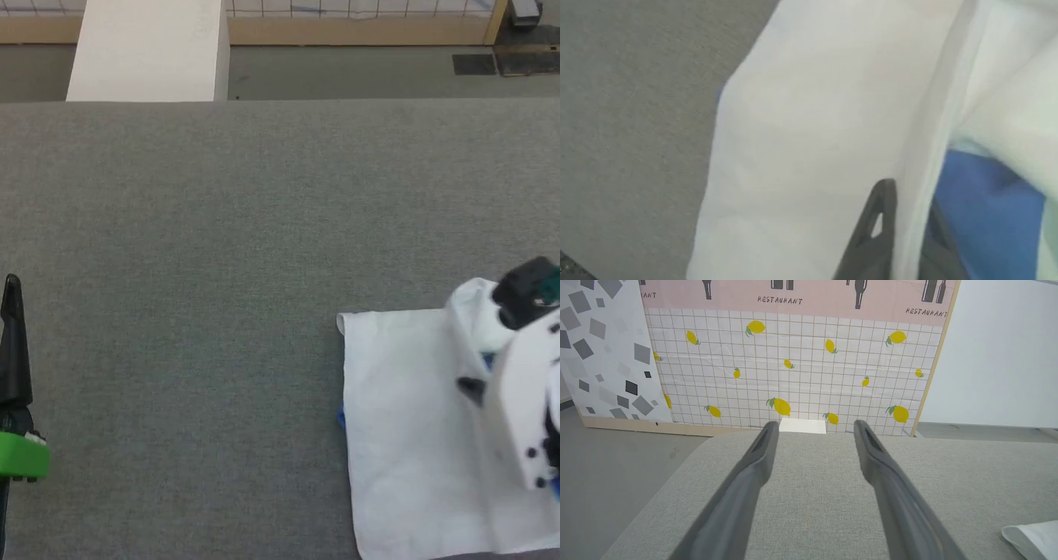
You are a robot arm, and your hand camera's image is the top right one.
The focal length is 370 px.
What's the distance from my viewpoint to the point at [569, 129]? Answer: Around 25.1 cm.
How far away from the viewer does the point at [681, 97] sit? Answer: I'd say 22.9 cm.
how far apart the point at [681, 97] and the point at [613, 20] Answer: They're about 6.5 cm apart.
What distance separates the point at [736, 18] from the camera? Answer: Around 22.0 cm.
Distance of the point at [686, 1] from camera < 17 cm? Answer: nope
